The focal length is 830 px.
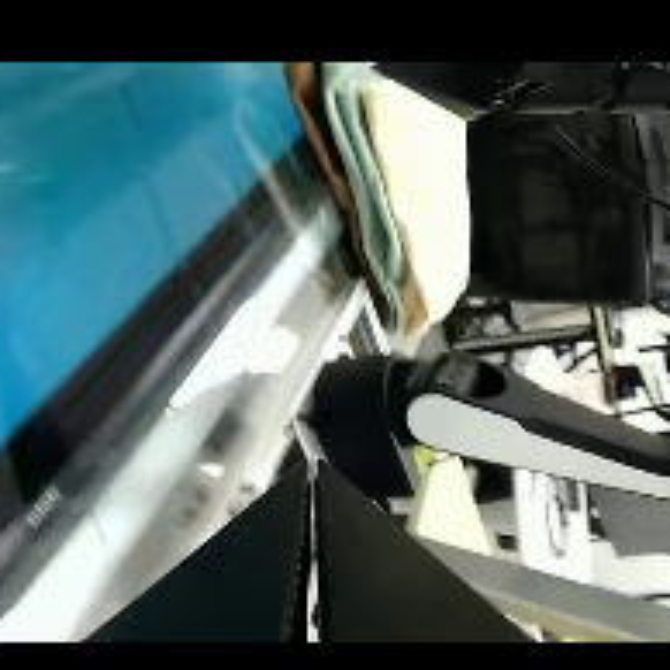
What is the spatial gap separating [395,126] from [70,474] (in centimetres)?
55.7

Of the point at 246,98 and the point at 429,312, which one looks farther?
the point at 429,312

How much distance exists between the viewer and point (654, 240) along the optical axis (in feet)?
5.269

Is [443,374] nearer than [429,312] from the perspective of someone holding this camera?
Yes

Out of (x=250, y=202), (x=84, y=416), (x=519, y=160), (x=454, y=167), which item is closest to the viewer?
(x=84, y=416)

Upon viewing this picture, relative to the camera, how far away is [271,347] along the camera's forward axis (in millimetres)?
728

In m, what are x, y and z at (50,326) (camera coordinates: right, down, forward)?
(-0.169, -0.005, 0.488)

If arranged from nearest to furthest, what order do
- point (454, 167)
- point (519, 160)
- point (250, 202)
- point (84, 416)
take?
point (84, 416)
point (250, 202)
point (454, 167)
point (519, 160)

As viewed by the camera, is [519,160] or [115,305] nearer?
[115,305]

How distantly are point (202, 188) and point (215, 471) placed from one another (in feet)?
0.732

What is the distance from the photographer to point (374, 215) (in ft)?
2.965

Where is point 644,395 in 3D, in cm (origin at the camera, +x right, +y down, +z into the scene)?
(114.0, 22.4, 309.2)

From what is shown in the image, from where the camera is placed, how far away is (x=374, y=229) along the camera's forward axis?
0.912 meters

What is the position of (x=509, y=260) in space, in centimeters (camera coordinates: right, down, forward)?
(36.2, -15.4, 174.6)

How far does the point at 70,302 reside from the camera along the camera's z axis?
50.7 centimetres

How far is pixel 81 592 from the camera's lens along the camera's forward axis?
47.9cm

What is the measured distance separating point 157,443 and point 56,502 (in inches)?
4.02

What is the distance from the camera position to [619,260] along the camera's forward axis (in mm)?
1622

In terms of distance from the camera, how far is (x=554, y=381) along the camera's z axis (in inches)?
73.30

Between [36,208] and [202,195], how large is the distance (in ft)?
0.612

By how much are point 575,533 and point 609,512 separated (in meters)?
0.272

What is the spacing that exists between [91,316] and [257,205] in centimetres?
25.4

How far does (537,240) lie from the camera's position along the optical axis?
1.707 meters
